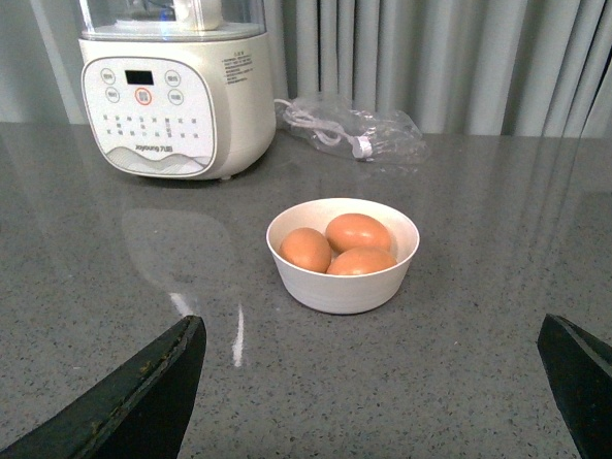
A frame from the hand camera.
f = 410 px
The gripper's remaining advance to be level with the uppermost egg is 22.1 cm.
Looking down the gripper's axis, the fingertips are behind the white countertop kitchen appliance by 37.1 cm.
To center on the white countertop kitchen appliance, the arm must translate left.
Straight-line range from the fingertips to the round white bowl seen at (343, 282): 17.6 cm.
